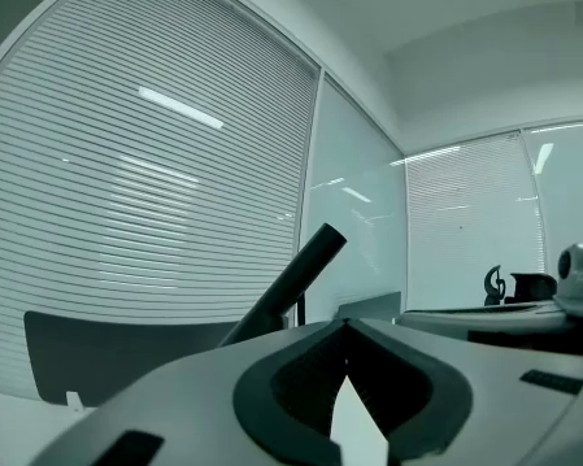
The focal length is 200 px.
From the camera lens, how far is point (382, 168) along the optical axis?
1.345 m

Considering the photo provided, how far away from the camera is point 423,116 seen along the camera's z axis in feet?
4.762

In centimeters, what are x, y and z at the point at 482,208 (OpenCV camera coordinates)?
(146.0, -18.6, 105.9)

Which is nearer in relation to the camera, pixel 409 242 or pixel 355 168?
pixel 355 168

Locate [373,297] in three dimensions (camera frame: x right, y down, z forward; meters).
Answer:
(0.490, 0.411, 1.107)

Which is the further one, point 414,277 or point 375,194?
point 414,277

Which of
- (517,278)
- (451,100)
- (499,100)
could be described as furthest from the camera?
(451,100)

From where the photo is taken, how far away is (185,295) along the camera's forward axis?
55.7 cm

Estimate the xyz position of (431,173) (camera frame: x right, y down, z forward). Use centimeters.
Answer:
(123.7, -54.6, 141.6)

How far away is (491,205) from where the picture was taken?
3.295 ft

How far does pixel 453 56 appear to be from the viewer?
3.749 feet

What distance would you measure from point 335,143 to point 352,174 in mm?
210

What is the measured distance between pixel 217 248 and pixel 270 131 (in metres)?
0.504

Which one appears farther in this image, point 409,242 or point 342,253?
point 409,242

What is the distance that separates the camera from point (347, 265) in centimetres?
100.7

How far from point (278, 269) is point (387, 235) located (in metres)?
0.929

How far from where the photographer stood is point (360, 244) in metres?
1.094

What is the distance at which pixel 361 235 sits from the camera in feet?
3.626

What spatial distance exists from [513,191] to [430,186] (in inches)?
27.94

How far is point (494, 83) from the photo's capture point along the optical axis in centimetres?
88.1

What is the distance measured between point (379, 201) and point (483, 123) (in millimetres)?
1237

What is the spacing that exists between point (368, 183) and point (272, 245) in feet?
2.658

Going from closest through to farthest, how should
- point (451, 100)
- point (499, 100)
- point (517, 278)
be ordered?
point (517, 278) < point (499, 100) < point (451, 100)
